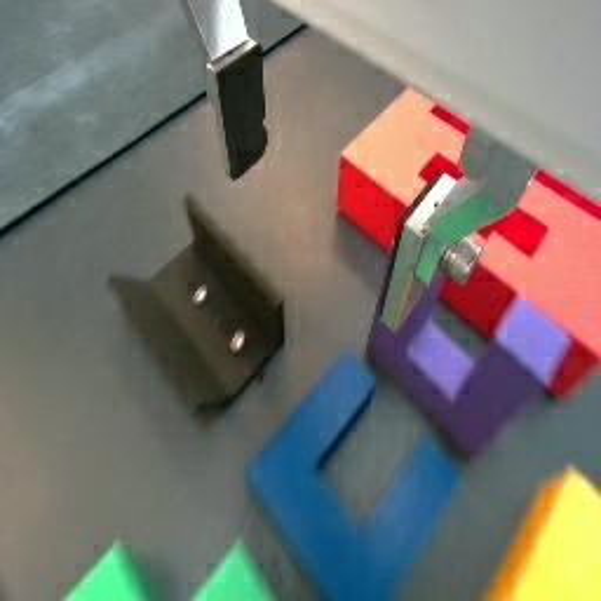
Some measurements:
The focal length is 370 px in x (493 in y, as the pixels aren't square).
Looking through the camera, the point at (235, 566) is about 0.213 m away.
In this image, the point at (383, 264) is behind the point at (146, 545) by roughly 0.101 m.
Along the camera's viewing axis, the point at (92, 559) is 0.242 m out.
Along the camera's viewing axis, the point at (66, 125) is 0.390 m out.
